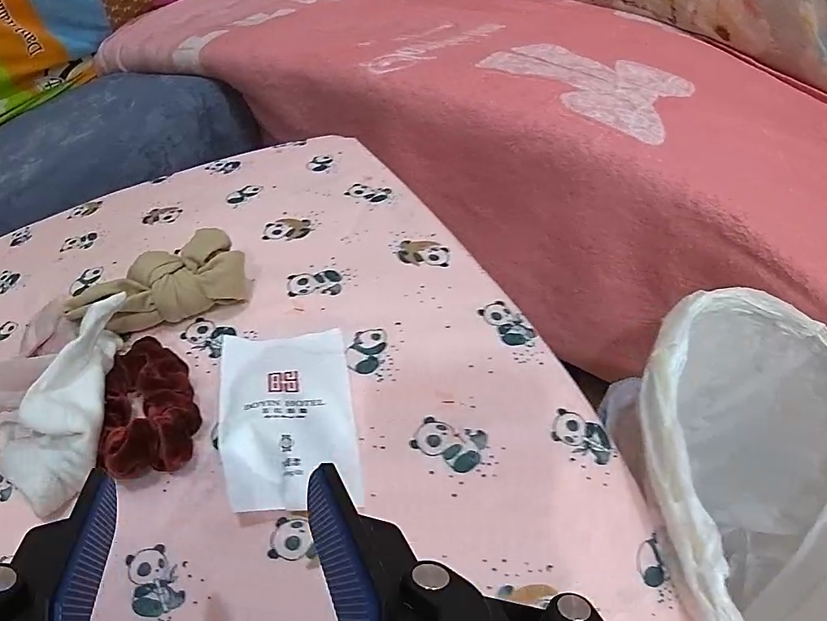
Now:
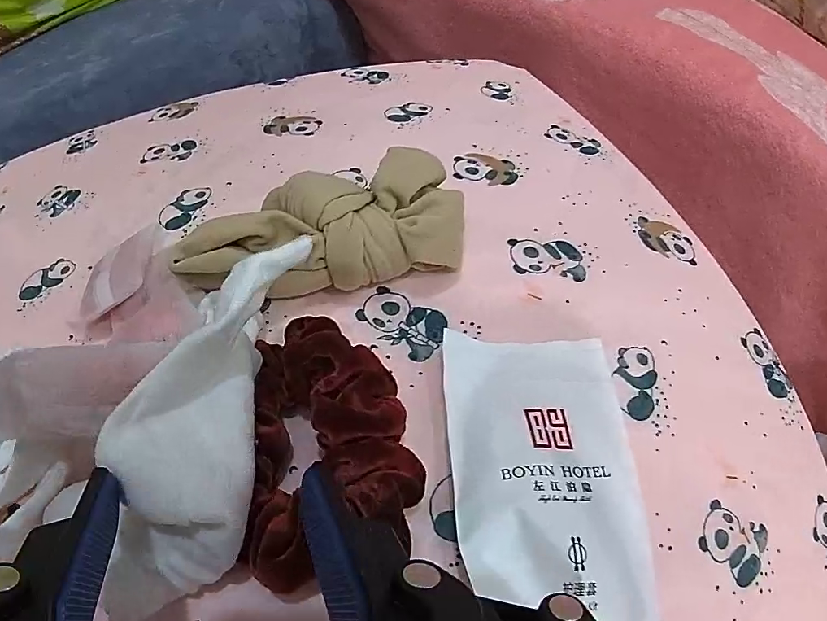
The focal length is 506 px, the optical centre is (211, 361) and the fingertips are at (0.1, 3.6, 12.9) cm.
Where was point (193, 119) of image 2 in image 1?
[98, 215]
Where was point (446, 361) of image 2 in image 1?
[224, 353]
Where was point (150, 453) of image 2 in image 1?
[48, 408]
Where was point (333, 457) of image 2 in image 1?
[144, 403]
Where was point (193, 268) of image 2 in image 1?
[76, 316]
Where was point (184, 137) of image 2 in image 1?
[90, 230]
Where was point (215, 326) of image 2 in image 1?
[77, 340]
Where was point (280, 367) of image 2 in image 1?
[124, 366]
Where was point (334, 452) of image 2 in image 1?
[144, 400]
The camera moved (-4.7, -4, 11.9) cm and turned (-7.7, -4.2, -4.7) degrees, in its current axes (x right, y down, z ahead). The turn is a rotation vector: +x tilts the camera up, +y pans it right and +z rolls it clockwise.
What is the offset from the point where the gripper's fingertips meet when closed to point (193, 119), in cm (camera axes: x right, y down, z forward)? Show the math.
Same point in image 1: (98, 215)
Lens distortion: too large to triangulate
Depth ≈ 30.4 cm
Right of the camera ≈ -1.1 cm
Down from the camera ≈ -15.9 cm
From the fingertips = (right, down, depth) - fingertips = (-1.1, -15.9, 30.4) - (0.1, 3.6, 12.9) = (-1.2, -19.5, 17.5) cm
If I closed now, would that point be between the fingertips? no
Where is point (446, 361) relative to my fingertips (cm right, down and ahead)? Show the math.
Same point in image 1: (224, 353)
Lens distortion: too large to triangulate
Depth ≈ 15.1 cm
Right of the camera ≈ 7.6 cm
Down from the camera ≈ 0.0 cm
From the fingertips = (right, down, depth) - fingertips = (7.6, 0.0, 15.1) - (0.1, 3.6, 12.9) = (7.5, -3.6, 2.2) cm
If I closed now, would that point be between the fingertips? no
